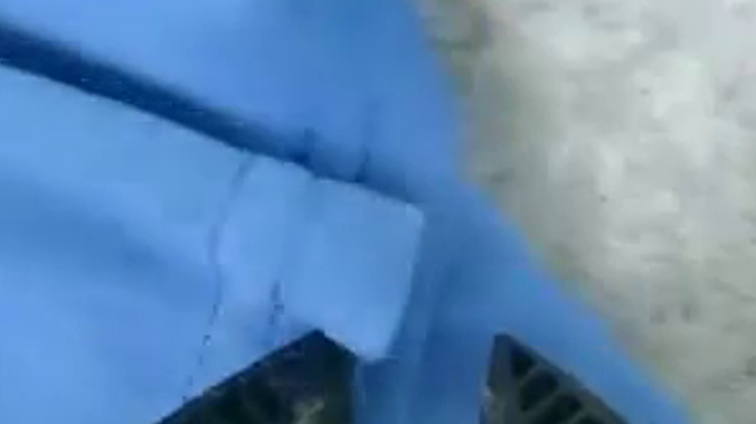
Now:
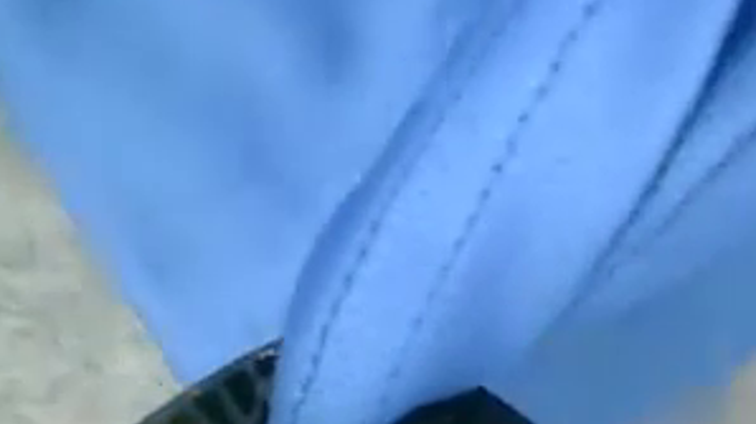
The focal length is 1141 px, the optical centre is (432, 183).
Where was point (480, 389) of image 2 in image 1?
moved
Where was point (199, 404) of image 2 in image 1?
on the gripper
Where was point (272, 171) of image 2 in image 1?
out of view
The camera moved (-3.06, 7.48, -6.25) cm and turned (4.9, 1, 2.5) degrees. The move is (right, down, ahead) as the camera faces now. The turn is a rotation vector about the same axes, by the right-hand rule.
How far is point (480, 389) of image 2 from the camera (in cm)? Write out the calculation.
Same point in image 1: it moved, so can't triangulate
Depth by eye ≈ 12.3 cm
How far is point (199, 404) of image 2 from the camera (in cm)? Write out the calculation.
Same point in image 1: it moves with the camera, so can't triangulate
Depth by eye ≈ 11.6 cm
